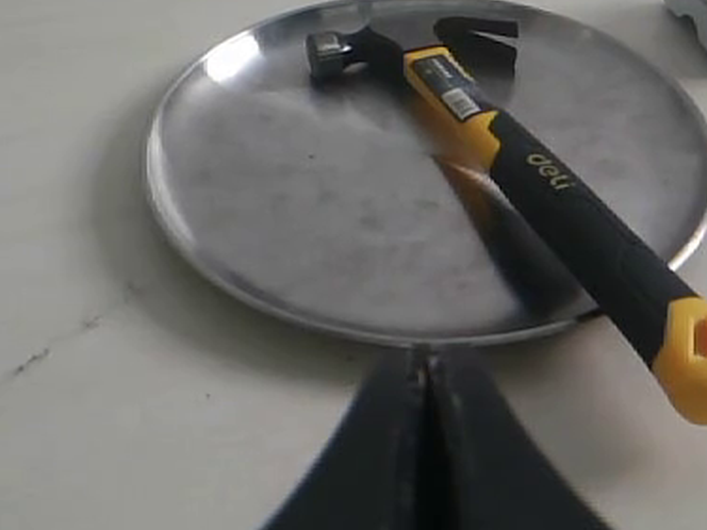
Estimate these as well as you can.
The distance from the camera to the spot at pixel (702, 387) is 28.1 cm.
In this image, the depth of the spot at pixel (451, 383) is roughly 10.5 cm.
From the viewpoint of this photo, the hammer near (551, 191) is 35.9 cm away.
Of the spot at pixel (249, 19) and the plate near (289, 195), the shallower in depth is the plate near (289, 195).
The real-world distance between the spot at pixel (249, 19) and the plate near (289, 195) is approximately 16.8 cm.
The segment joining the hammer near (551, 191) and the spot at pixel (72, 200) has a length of 21.2 cm.
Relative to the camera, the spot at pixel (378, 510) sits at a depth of 8.2 cm.
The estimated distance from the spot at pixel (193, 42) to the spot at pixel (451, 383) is 45.0 cm.
